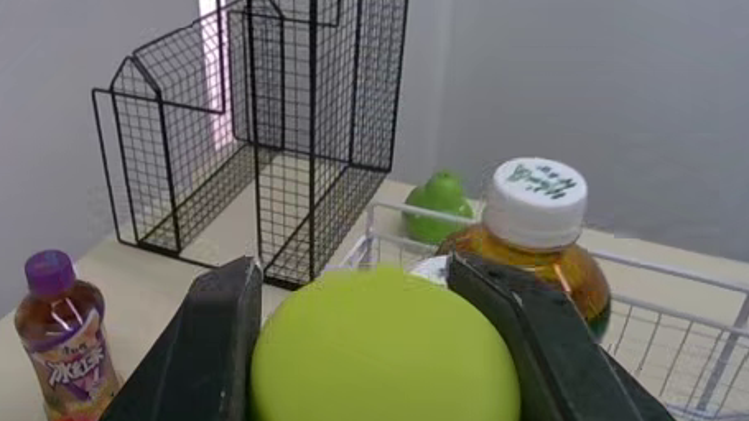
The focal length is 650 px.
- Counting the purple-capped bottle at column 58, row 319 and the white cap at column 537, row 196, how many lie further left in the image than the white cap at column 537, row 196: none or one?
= one
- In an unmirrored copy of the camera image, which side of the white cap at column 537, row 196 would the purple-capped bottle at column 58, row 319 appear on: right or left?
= left
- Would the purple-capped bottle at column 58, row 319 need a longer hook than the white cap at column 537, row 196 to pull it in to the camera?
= yes
